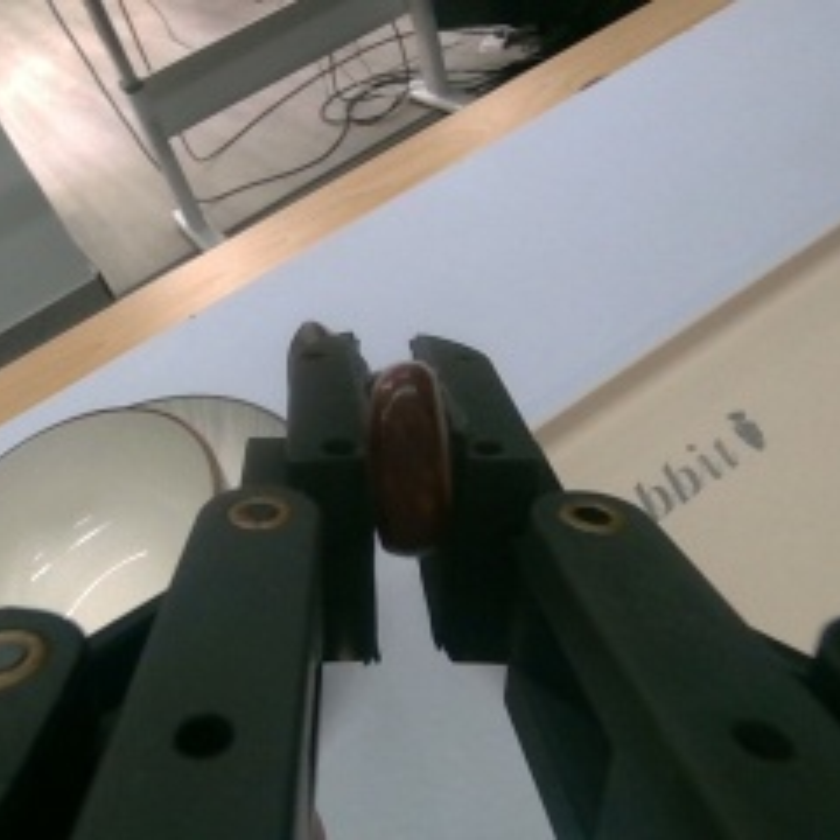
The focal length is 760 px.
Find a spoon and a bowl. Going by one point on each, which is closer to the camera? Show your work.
Spoon: at (404, 456), depth ≈ 9.0 cm
Bowl: at (54, 526), depth ≈ 28.6 cm
Comparison: 9.0 < 28.6
Answer: spoon
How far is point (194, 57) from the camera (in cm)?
174.3
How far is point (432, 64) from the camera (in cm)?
194.9
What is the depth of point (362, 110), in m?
2.196
